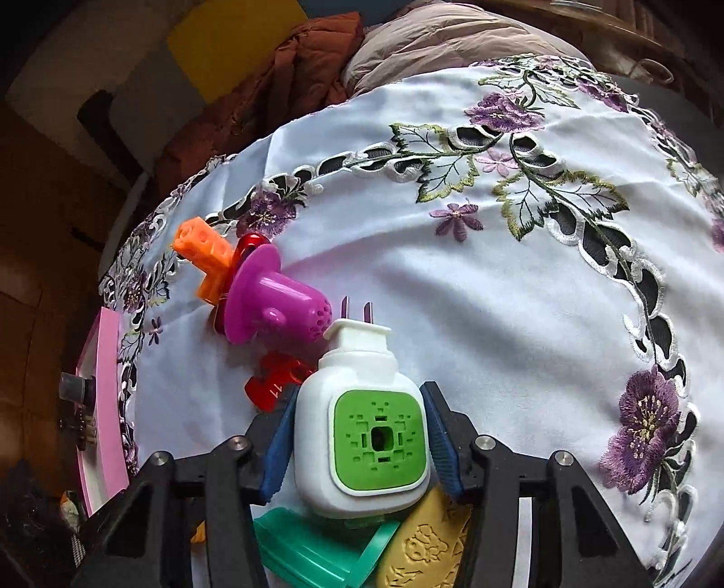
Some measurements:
Question: How far is the spot at pixel (332, 483) from where the picture was taken?
Answer: 7.5 cm

Question: How far off is the spot at pixel (340, 334) from whoever took this picture?
Answer: 11.2 cm

Question: From where the camera stands, is the spot at pixel (346, 547) or the spot at pixel (507, 224) closer?
Answer: the spot at pixel (346, 547)

Question: Estimate how far from the lens the spot at pixel (477, 386) is.
Answer: 11.3 cm

Question: Work out whether the spot at pixel (197, 361) or the spot at pixel (460, 405) is the more distant one.
Answer: the spot at pixel (197, 361)

Question: Distance between the spot at pixel (477, 386) and the spot at pixel (332, 483) please
Answer: 7.5 cm

